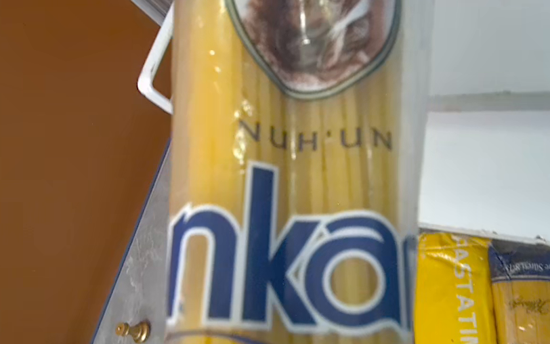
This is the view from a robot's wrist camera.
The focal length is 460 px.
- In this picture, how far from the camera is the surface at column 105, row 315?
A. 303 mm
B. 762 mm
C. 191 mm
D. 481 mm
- B.
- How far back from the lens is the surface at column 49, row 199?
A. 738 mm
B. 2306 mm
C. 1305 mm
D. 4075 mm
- A.
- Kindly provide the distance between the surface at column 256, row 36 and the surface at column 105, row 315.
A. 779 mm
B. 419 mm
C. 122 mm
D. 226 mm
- A.
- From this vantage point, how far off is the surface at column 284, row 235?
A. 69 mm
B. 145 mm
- A.
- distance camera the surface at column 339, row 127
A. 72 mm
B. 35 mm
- A.
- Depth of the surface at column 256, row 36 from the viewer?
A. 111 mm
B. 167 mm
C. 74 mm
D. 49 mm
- C.
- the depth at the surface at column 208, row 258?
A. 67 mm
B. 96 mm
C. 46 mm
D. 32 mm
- A.
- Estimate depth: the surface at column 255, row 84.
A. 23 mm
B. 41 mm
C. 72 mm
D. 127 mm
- C.
